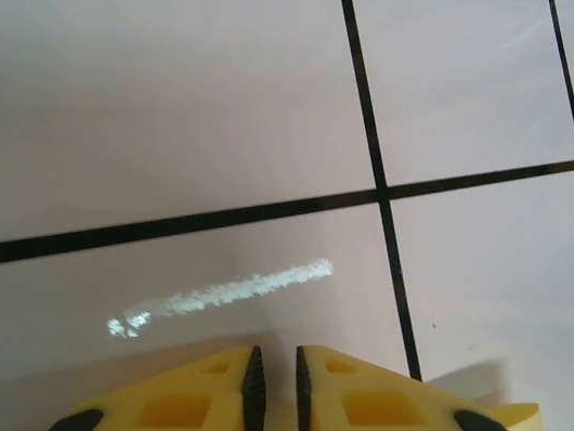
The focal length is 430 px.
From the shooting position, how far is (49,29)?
83mm

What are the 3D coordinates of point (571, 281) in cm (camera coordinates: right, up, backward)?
(9.9, -2.3, -15.3)

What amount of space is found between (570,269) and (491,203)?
4.4 cm

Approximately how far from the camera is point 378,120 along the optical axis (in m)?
0.119

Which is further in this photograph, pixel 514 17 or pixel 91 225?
pixel 514 17

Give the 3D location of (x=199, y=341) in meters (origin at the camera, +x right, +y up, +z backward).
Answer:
(-0.019, -0.027, -0.091)

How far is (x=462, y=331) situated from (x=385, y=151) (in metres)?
0.057

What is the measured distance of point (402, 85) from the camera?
0.410 ft

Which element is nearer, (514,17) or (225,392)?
(225,392)

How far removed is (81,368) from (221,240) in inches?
1.46

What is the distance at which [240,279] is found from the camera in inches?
3.79

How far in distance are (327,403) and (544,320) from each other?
11.1 centimetres

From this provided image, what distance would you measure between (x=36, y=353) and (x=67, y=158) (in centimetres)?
3.7

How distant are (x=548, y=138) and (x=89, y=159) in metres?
0.152

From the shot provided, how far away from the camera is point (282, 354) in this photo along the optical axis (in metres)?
0.099

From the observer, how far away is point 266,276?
99mm

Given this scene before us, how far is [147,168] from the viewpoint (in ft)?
0.292

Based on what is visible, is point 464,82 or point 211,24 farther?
point 464,82

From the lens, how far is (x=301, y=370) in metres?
0.078

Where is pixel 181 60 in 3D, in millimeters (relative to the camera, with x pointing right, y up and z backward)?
(-24, 35, -95)

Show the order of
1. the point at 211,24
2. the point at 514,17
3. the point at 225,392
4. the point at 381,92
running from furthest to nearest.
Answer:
1. the point at 514,17
2. the point at 381,92
3. the point at 211,24
4. the point at 225,392

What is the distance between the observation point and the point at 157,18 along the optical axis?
0.093 meters

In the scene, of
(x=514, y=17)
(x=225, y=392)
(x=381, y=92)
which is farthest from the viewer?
(x=514, y=17)
